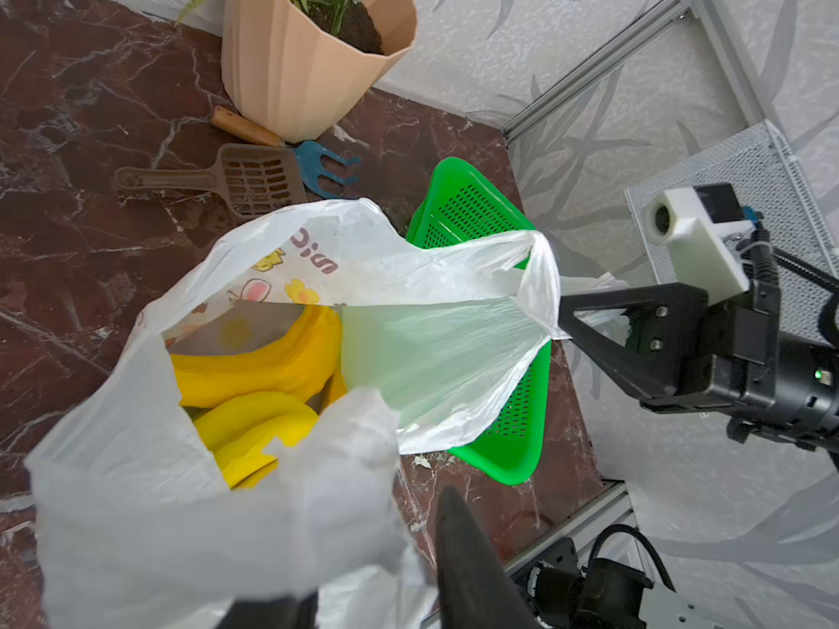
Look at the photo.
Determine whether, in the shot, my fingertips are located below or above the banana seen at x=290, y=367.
The fingertips appear below the banana seen at x=290, y=367 in the shot.

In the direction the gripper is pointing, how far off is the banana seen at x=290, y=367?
Close to 0.247 m.

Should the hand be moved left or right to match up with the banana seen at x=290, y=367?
Should be left.

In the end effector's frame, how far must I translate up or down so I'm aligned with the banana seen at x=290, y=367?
Move the gripper 0.151 m down.

